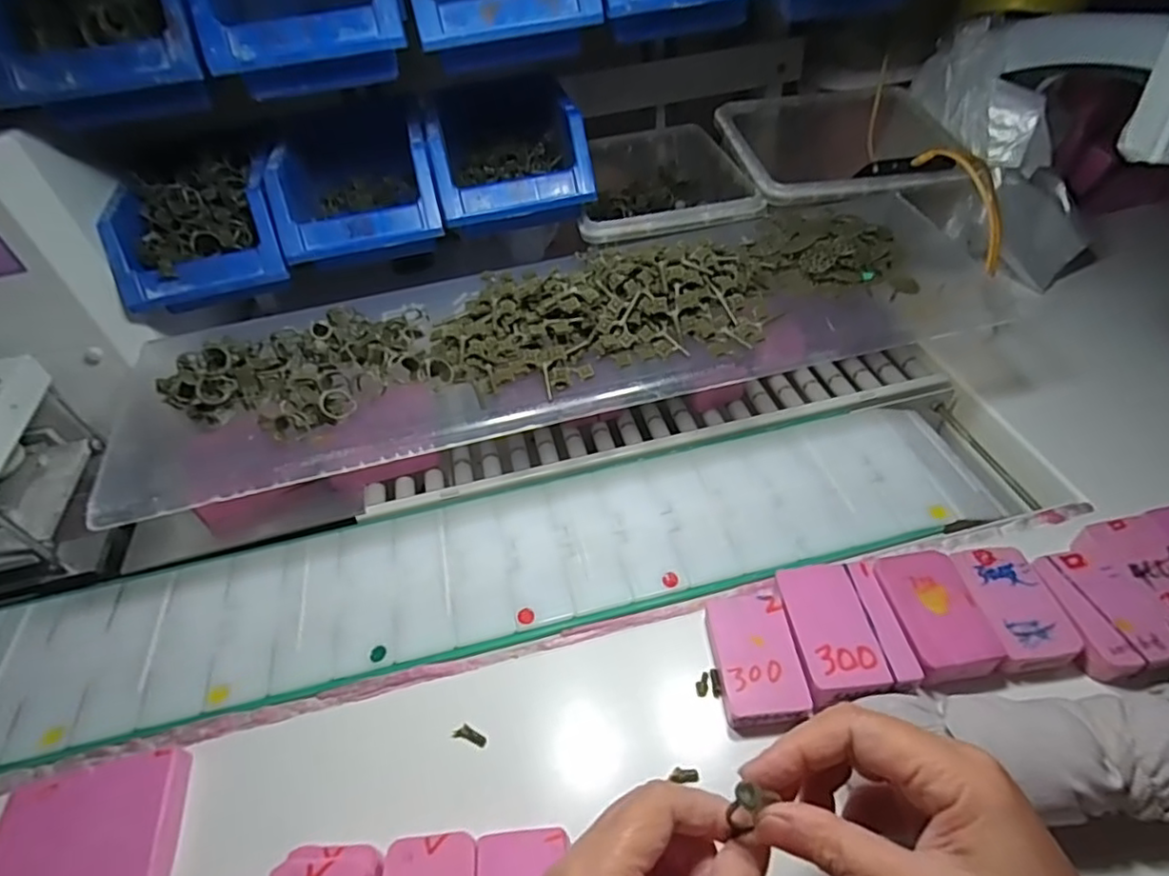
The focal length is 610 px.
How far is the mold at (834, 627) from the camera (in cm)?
35.9
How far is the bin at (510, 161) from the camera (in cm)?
52.8
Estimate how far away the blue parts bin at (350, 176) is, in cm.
52.4
